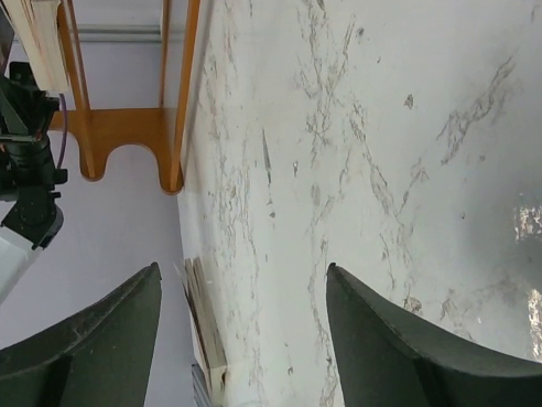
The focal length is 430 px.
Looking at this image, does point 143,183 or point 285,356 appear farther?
point 143,183

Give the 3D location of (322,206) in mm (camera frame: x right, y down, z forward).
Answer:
(29, 2, 249)

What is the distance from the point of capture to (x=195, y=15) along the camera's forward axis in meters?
0.447

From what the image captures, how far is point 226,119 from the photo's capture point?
1.440ft

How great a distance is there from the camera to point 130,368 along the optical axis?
0.106m

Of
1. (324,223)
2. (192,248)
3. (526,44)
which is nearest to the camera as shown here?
(526,44)

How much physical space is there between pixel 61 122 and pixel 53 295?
346 millimetres

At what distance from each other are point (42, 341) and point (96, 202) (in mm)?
852

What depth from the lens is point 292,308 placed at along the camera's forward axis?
1.011 ft

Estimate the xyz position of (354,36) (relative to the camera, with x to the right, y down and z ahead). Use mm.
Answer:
(38, -77, 202)

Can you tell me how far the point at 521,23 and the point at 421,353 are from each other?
3.87 inches

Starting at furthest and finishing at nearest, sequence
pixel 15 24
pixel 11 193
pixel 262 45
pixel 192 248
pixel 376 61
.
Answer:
1. pixel 192 248
2. pixel 11 193
3. pixel 15 24
4. pixel 262 45
5. pixel 376 61

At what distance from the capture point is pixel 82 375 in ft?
0.249

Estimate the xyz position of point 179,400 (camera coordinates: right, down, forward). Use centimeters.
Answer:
(-19.9, 42.8, 91.0)

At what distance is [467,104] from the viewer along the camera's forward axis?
0.466 ft

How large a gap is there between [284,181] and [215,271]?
304mm

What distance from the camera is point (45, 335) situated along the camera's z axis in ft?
0.280

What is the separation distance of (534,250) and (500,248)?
0.011m

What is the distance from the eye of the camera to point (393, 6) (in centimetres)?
17.3

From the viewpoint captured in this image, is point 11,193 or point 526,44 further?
point 11,193

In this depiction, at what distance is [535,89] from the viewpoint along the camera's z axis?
0.120 m

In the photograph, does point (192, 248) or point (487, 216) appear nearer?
point (487, 216)

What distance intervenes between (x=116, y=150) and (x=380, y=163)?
79.7 centimetres
